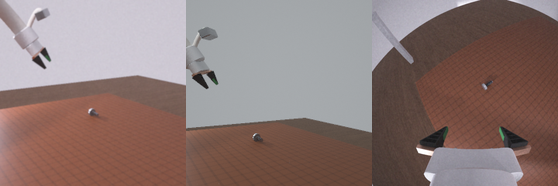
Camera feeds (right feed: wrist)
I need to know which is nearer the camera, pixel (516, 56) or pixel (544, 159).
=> pixel (544, 159)
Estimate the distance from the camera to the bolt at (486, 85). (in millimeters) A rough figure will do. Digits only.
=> 310
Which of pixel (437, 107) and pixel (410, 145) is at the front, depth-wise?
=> pixel (437, 107)
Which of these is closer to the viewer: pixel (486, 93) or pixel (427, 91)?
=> pixel (486, 93)
